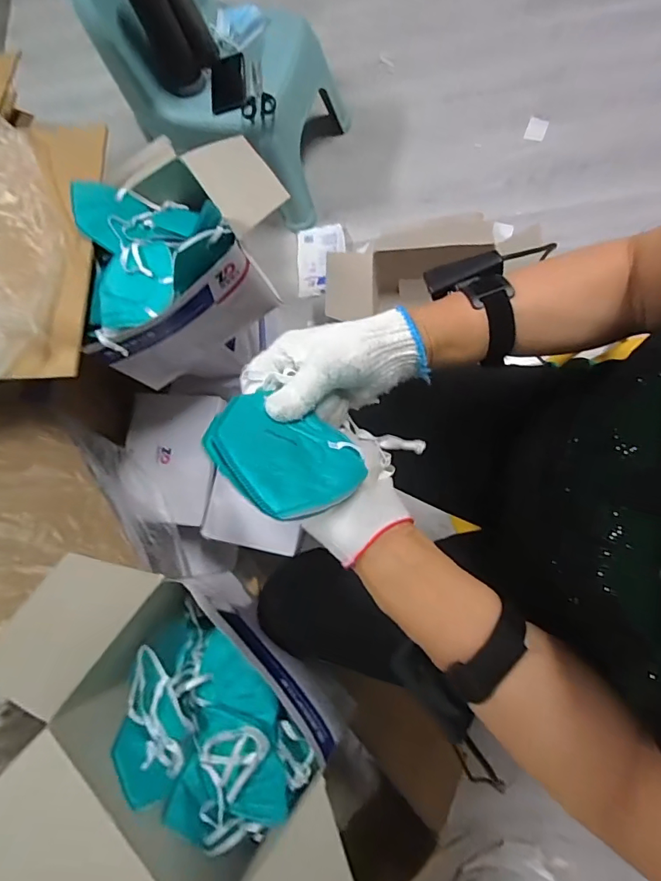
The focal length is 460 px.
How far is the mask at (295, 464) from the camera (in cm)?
30.1
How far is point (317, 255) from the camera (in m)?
1.207
